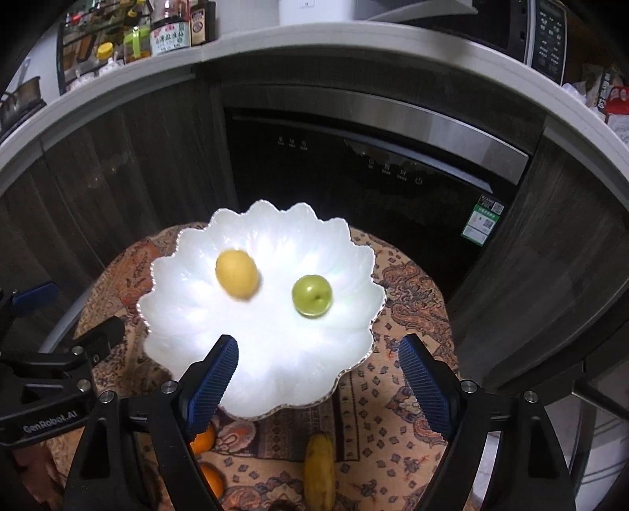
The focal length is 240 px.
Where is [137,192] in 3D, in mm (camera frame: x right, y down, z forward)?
(-391, -170, 398)

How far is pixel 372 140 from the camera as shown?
338 mm

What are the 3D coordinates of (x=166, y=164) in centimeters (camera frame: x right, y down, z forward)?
(-34.3, -23.8, 43.2)

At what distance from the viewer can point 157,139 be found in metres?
0.38

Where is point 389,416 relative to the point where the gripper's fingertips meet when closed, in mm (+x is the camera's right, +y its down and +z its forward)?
(77, 123, 94)

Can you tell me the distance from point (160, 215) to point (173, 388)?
1.822 feet

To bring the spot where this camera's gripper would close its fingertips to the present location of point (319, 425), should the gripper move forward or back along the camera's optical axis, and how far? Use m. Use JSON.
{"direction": "forward", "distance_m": 0.089}

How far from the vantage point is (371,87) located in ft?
0.89

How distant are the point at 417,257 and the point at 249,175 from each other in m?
0.43

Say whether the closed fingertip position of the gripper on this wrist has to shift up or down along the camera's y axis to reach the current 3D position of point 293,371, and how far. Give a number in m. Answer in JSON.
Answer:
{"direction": "down", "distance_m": 0.075}

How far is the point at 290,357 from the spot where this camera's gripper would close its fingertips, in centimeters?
15.2

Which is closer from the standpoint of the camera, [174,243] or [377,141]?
[377,141]

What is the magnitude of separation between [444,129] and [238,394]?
41.3 cm

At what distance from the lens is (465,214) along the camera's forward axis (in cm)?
32.5

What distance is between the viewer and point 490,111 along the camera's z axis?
7.89 inches

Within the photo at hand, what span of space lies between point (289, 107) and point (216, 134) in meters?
0.24

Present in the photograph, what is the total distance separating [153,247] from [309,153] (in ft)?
1.13

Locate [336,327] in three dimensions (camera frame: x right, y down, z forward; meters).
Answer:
(0.022, 0.067, 0.277)

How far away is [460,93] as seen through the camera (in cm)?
20.9

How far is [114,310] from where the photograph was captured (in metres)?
0.28

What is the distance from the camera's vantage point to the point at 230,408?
17.8 cm

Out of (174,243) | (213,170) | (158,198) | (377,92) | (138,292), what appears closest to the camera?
(377,92)

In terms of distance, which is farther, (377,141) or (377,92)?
(377,141)

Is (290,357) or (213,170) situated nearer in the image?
(290,357)

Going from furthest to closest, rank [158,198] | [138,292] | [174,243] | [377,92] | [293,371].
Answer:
[158,198] > [174,243] > [138,292] > [377,92] > [293,371]

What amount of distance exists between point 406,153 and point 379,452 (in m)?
0.40

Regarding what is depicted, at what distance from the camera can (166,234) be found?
0.40 metres
